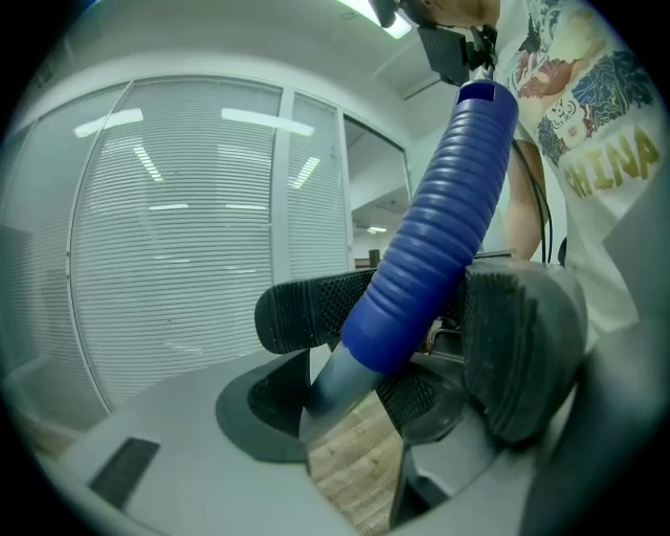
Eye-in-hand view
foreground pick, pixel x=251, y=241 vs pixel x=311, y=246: pixel x=251, y=241
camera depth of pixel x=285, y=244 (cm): 85
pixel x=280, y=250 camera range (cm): 84
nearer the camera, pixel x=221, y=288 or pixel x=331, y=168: pixel x=221, y=288
